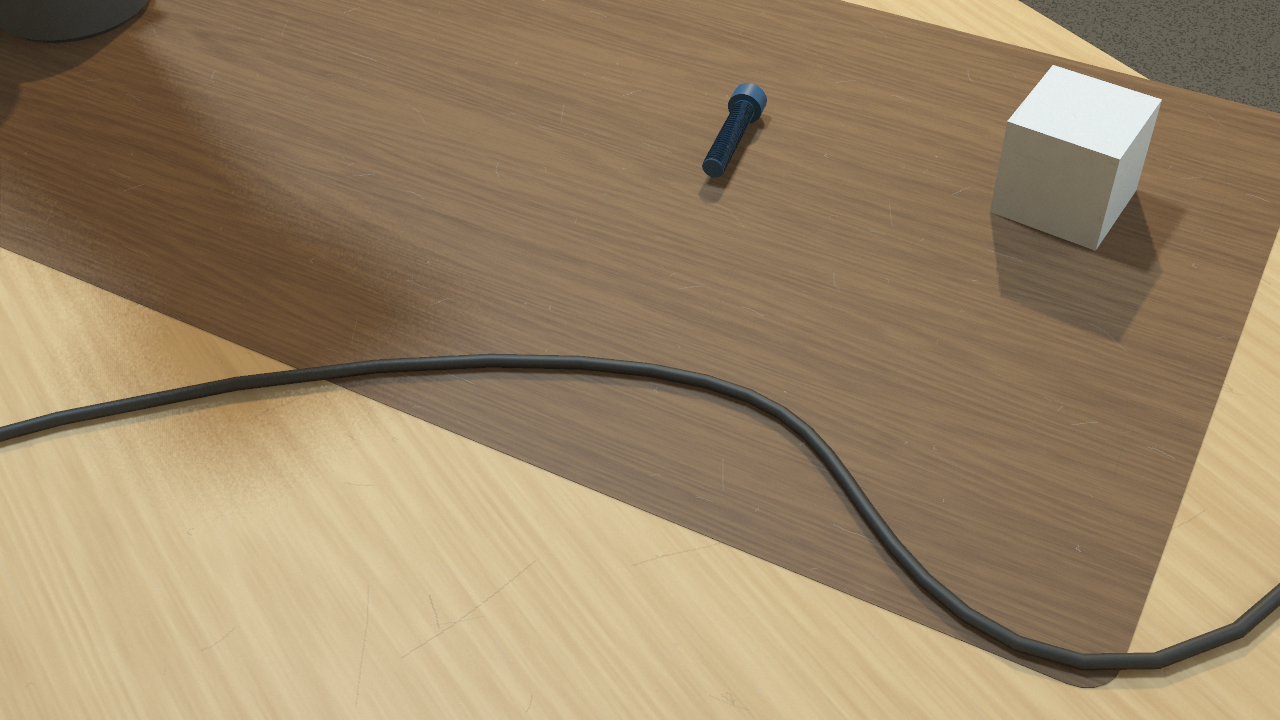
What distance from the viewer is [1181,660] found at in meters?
0.45

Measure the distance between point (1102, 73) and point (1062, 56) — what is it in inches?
0.84

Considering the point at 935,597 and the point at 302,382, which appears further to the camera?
the point at 302,382

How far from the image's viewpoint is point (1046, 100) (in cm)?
58.0

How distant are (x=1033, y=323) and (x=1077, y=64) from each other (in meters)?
0.18

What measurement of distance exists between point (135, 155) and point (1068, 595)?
0.43 metres

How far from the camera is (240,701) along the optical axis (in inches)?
17.61

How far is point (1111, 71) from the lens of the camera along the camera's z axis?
26.50 inches

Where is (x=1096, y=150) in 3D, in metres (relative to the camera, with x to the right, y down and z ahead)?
(0.174, -0.080, 0.557)

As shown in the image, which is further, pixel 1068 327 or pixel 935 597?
pixel 1068 327

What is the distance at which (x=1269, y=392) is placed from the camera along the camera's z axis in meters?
0.53

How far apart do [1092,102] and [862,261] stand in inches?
4.35

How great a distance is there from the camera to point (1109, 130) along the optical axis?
566 mm

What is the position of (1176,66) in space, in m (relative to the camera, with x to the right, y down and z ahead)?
(0.746, -0.408, 2.027)

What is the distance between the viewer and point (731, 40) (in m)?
0.70

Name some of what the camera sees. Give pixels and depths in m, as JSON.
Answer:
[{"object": "bolt", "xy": [734, 127], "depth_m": 0.629}]

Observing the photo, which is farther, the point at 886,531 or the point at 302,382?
the point at 302,382

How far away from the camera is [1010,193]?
592 millimetres
